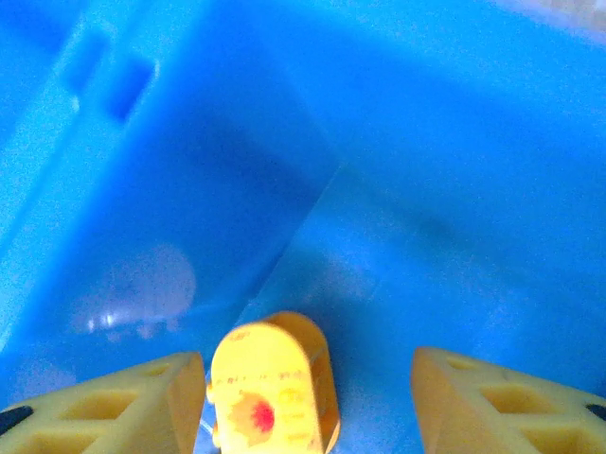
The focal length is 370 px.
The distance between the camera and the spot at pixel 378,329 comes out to 15.1 centimeters.
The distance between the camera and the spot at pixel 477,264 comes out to 14.3 centimeters.
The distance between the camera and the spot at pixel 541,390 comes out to 6.8 centimeters.
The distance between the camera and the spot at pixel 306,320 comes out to 15.4 centimeters.
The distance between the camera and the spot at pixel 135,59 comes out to 6.6 centimeters.
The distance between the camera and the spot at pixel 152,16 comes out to 6.5 centimeters.
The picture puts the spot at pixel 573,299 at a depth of 13.4 centimeters.
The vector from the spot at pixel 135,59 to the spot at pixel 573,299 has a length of 15.6 centimeters.
